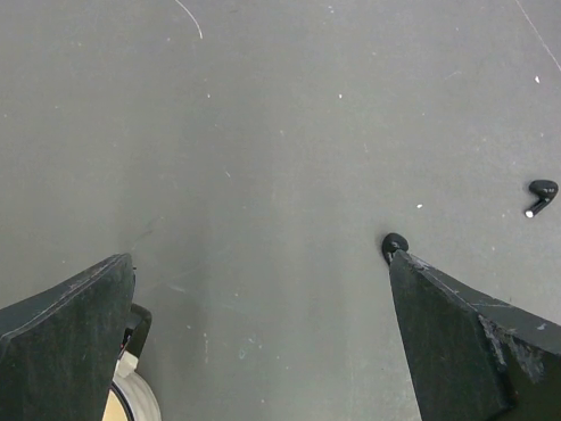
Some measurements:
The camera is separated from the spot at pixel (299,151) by 34.1 cm.
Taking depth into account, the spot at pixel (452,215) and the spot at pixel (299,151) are 12.3 cm apart.
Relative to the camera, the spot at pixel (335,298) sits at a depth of 30.9 cm.
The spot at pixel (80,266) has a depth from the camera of 30.1 cm.
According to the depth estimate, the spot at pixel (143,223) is 31.4 cm from the camera.
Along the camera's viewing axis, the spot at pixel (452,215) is 33.5 cm out.
